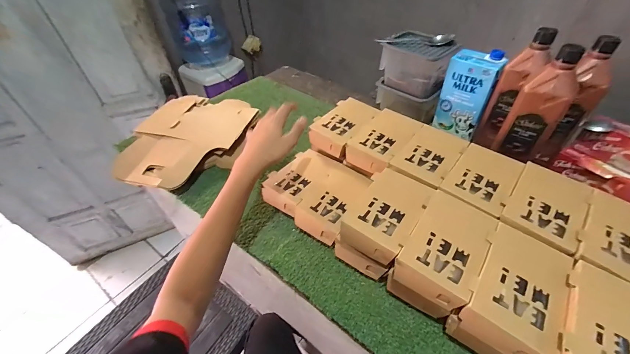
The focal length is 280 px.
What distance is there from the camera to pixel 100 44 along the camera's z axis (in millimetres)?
1024

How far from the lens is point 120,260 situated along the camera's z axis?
1.714 metres

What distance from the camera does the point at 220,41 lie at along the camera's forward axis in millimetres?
1420

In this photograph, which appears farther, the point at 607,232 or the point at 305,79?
the point at 305,79

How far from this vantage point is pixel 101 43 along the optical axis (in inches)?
40.32

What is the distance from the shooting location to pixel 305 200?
1.652ft

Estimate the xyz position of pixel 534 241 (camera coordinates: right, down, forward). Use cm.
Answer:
(29.5, 8.6, 37.5)

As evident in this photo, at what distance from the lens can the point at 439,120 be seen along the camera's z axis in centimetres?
68.6

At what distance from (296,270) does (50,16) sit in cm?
120.8

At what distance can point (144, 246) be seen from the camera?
5.837 ft

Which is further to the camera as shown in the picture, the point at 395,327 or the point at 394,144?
the point at 394,144

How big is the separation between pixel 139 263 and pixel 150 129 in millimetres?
1385

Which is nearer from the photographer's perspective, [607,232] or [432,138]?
[607,232]

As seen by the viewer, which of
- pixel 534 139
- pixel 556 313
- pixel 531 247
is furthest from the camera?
pixel 534 139

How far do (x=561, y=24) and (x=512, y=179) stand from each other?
4.401 feet

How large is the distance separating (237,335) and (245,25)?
6.017 feet

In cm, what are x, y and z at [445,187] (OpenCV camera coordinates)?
(20.8, 1.7, 44.2)

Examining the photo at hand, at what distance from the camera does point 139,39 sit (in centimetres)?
103.8

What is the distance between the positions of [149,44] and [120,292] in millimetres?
1393

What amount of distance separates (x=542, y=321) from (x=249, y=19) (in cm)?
210.1

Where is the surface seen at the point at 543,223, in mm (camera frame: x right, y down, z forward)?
(322, 65, 392)

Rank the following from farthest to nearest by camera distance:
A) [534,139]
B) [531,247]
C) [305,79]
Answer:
[305,79]
[534,139]
[531,247]

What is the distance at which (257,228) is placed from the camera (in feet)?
1.745
